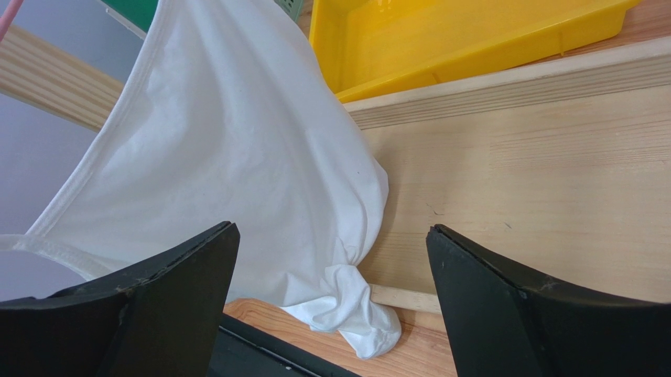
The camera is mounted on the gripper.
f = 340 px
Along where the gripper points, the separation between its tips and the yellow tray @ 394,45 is 38 cm.
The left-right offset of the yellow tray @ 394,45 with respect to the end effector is 9 cm to the right.
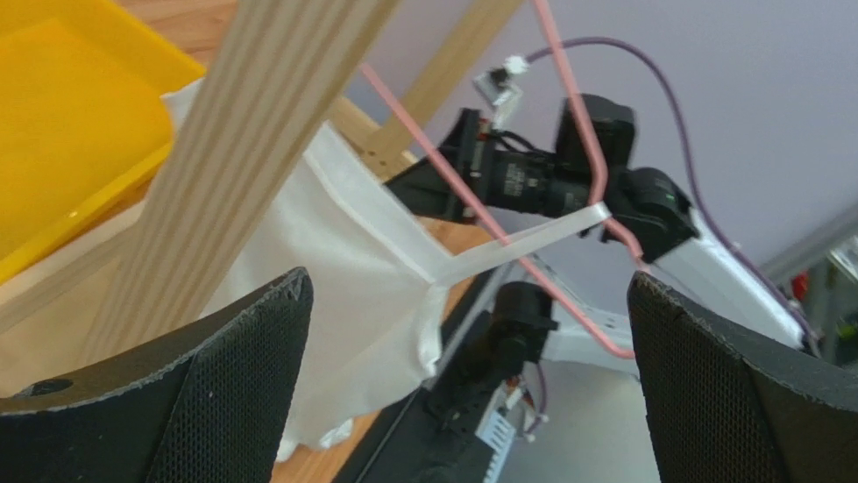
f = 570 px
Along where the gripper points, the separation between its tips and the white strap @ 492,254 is 10 cm.
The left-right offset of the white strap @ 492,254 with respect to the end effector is 1 cm to the right.
